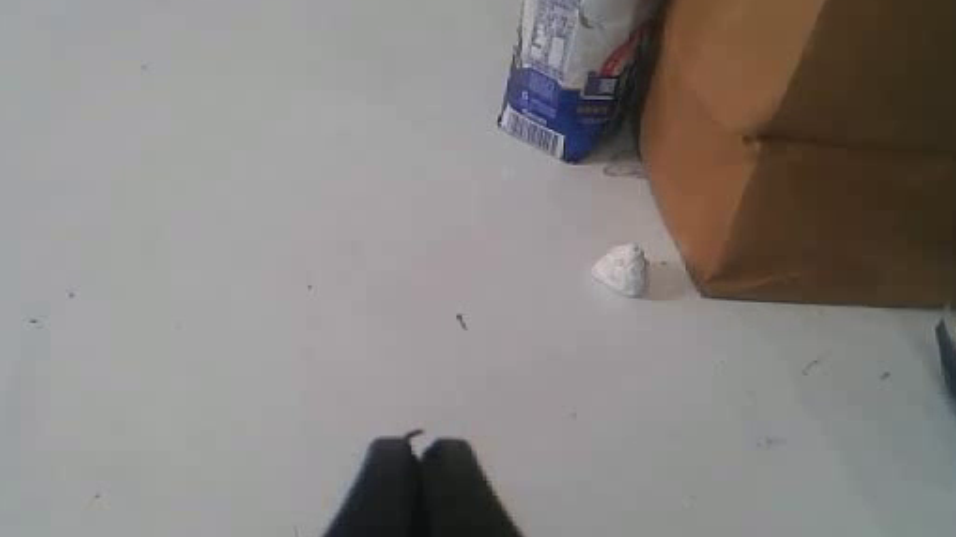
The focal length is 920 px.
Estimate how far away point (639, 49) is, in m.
0.376
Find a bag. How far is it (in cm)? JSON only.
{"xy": [844, 76], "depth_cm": 27.2}
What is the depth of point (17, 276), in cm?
32.3
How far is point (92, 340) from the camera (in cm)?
30.4
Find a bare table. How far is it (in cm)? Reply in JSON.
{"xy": [94, 226], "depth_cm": 34.6}
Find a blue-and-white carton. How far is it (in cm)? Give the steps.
Position in the image: (585, 29)
Edge pixels: (521, 13), (646, 35)
Size in the image = √((646 - 521)² + (35 - 13)²) = 127 px
Actual size ≈ 5.0 cm
Depth = focal length × actual size / size in the image = 920 × 5.0 / 127 = 36.2 cm
